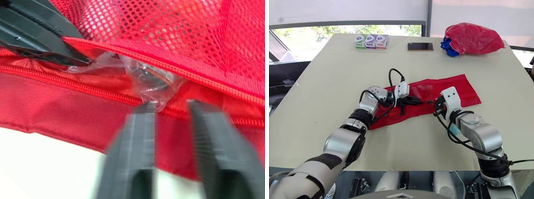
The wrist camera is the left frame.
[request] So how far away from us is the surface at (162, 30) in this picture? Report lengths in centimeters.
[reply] ~11.9 centimeters
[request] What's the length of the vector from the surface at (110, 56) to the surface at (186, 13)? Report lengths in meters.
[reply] ~0.051 meters
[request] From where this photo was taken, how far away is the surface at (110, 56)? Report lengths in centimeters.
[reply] ~12.6 centimeters
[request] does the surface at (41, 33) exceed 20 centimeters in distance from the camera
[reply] no
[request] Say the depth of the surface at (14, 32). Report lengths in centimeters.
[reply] ~11.7 centimeters
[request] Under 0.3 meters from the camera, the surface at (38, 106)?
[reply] yes
